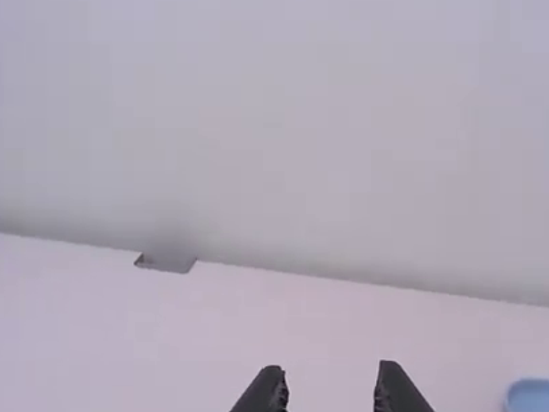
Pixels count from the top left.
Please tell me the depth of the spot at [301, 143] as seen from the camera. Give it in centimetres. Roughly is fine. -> 57 centimetres.
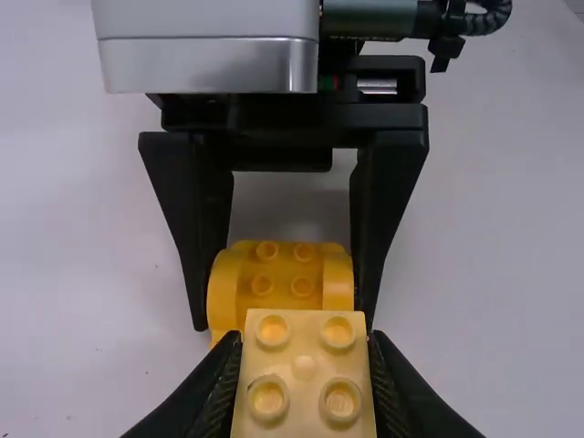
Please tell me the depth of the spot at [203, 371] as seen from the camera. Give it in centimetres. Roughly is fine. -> 7 centimetres.
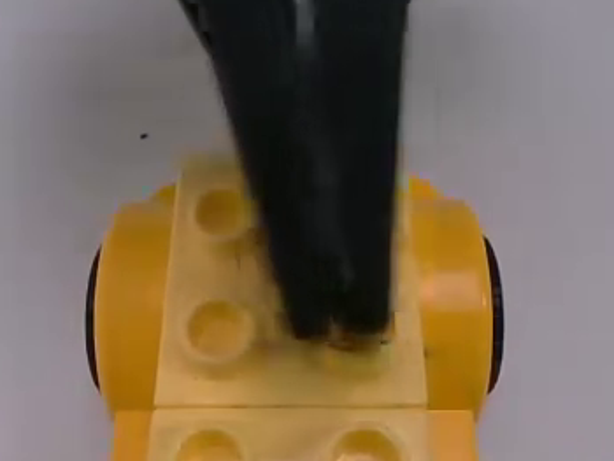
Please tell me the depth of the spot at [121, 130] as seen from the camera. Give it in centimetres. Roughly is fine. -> 15 centimetres.
